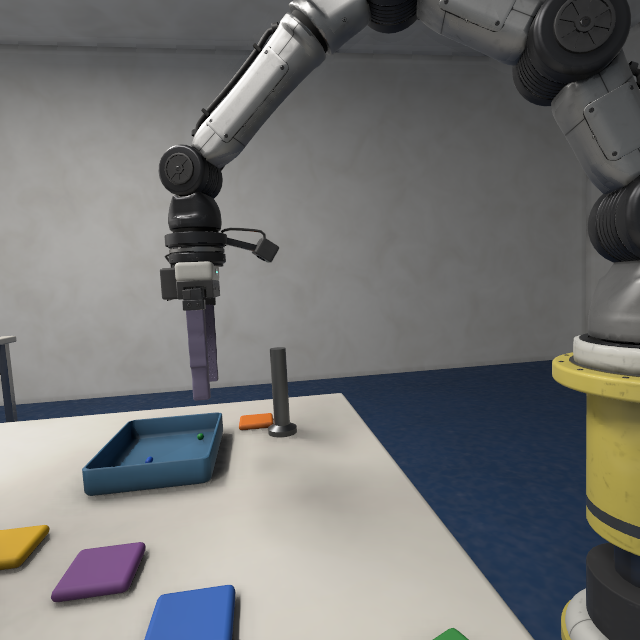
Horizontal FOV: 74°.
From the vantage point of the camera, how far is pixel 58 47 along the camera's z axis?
3742 millimetres

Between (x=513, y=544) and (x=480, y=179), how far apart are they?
12.454 feet

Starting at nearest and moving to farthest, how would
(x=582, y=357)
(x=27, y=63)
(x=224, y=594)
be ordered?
(x=224, y=594) < (x=582, y=357) < (x=27, y=63)

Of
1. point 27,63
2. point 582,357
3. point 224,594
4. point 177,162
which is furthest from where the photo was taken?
point 27,63

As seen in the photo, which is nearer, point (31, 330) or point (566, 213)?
point (31, 330)

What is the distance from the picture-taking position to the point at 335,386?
3980mm

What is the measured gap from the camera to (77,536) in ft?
1.29

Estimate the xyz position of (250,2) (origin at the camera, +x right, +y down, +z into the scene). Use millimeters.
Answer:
(-546, -2493, 3306)

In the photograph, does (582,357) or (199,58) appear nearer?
(582,357)

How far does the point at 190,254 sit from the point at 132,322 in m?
3.91

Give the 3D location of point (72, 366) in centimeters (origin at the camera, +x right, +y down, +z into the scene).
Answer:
(-233.2, 43.8, 396.5)

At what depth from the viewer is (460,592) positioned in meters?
0.30

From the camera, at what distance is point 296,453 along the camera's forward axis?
561mm

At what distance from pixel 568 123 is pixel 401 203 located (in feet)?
13.32

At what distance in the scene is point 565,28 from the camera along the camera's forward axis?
0.37 meters

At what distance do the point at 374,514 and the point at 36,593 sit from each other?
0.28 metres

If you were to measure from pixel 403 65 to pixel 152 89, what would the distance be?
2.43 metres

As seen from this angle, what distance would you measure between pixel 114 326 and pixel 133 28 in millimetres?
2588

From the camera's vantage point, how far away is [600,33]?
36.4 centimetres

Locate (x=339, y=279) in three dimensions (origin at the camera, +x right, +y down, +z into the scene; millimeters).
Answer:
(198, -410, 4265)

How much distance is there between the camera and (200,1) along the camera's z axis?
326.5 centimetres

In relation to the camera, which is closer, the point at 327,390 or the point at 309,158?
the point at 327,390

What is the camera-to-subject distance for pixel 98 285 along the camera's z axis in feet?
12.94
